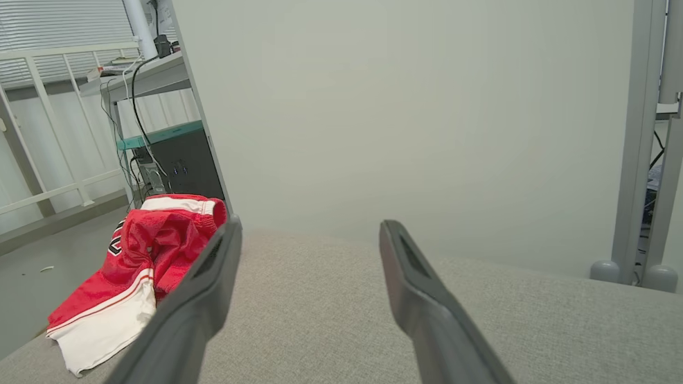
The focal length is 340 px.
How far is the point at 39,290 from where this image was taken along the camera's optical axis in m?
1.410

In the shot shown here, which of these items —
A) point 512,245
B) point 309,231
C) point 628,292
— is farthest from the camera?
point 309,231

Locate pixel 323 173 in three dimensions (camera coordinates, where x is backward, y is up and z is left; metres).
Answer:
(-0.821, 0.044, 0.043)

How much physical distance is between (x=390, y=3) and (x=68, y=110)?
7.684 ft

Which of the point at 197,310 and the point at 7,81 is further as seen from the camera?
the point at 7,81

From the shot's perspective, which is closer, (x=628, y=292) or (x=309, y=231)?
(x=628, y=292)

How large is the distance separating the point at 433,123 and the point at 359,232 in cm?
31.2

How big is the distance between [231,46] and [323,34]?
0.892 ft

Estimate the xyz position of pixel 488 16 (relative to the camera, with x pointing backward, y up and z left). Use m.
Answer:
(-0.548, 0.267, -0.224)

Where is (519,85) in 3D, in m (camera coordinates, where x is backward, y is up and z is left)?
(-0.558, 0.164, -0.274)

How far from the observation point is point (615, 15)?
47.4 cm

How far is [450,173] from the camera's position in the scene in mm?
664

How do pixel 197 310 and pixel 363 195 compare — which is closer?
pixel 197 310

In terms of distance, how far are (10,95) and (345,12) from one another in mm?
2305

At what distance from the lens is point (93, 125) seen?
2154 millimetres

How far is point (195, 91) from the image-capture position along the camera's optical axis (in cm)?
94.7

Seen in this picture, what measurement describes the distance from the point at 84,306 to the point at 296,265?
0.933 feet

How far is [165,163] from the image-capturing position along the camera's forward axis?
5.321 ft

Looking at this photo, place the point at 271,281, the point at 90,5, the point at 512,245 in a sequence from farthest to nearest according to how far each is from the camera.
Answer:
the point at 90,5 → the point at 512,245 → the point at 271,281

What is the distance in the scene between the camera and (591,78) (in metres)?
0.511

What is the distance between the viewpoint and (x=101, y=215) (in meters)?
2.216

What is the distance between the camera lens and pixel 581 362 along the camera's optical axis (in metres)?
0.252

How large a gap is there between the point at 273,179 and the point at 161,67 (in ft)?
1.856
